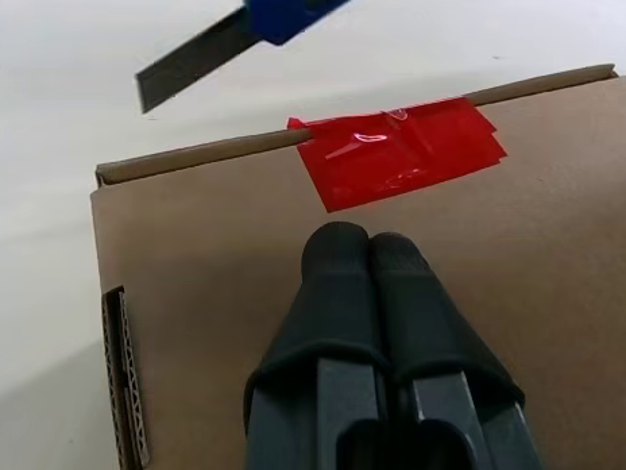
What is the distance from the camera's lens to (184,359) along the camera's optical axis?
0.326 ft

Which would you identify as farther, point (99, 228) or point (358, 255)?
point (99, 228)

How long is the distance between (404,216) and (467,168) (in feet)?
0.080

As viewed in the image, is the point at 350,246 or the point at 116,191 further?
the point at 116,191

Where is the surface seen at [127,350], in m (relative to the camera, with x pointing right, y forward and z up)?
(-0.035, 0.102, -0.022)

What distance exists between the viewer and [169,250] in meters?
0.116

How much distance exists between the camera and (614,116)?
14.6 cm

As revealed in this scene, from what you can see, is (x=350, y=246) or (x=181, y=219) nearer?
(x=350, y=246)

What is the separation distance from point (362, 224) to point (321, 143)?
1.16 inches

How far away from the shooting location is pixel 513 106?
0.150 meters

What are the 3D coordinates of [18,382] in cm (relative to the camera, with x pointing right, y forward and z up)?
(-8.7, 15.7, -4.3)

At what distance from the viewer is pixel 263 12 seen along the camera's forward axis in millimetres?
101

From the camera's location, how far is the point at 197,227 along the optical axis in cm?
11.9

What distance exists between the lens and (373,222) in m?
0.122

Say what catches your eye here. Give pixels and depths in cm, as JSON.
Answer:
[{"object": "red tape", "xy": [397, 149], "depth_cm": 13.8}]

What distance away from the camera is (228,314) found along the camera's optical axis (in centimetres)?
10.5

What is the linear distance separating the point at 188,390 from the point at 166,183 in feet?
0.177

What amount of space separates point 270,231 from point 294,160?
25 millimetres
